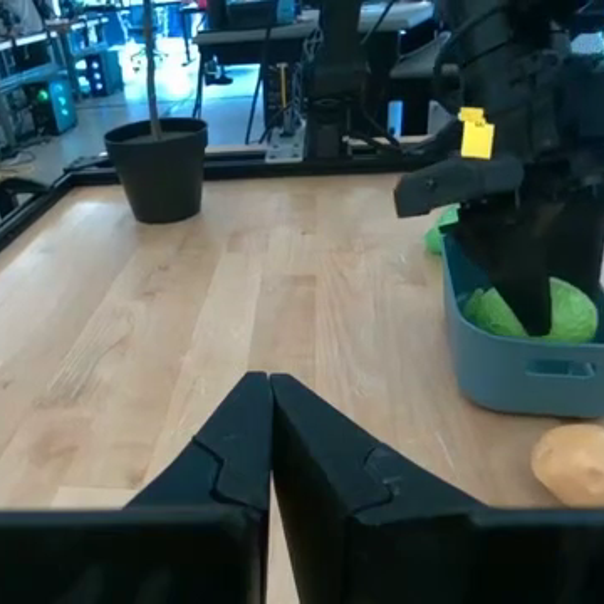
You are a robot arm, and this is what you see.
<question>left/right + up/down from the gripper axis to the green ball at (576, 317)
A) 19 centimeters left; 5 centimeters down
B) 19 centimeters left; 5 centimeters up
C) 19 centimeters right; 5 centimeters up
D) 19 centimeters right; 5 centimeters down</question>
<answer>D</answer>
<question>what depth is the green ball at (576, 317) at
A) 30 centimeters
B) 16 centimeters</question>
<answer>A</answer>
